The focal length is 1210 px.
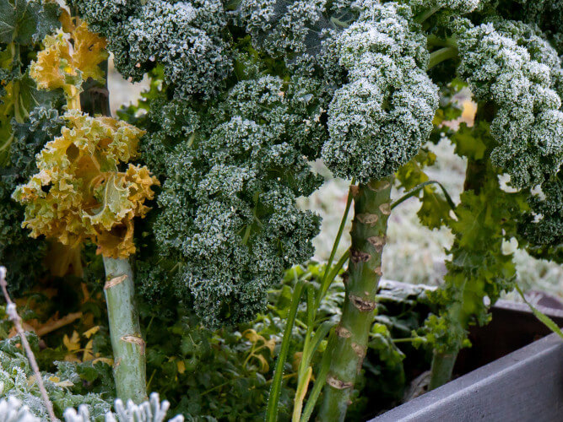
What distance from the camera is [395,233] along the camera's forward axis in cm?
369

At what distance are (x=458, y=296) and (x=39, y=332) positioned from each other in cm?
74

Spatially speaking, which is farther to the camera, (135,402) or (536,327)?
(536,327)

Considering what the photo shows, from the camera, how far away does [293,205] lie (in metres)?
1.70

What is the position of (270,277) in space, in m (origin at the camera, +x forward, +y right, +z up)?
(1.72, -0.02, -0.09)

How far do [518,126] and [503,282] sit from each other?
471 mm

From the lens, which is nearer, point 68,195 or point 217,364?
point 68,195

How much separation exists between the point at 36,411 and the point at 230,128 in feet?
1.53

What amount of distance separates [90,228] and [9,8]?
352mm

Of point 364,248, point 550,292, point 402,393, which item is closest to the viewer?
point 364,248

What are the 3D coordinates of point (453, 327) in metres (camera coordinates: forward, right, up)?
(2.07, 0.29, -0.20)

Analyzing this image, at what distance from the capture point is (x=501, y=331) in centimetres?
248

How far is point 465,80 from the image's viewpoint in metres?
1.72

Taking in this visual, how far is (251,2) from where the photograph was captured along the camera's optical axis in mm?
1688

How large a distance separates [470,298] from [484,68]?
0.54 meters

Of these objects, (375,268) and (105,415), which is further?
(375,268)

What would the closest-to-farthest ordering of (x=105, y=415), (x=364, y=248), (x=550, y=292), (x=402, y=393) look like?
(x=105, y=415) < (x=364, y=248) < (x=402, y=393) < (x=550, y=292)

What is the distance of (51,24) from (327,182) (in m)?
2.46

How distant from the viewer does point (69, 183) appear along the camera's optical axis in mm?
1719

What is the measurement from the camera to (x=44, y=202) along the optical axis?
174cm

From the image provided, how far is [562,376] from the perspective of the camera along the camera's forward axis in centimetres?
221

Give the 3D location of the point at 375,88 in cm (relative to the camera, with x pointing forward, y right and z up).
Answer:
(155, 12, 16)

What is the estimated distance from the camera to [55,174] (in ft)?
5.58
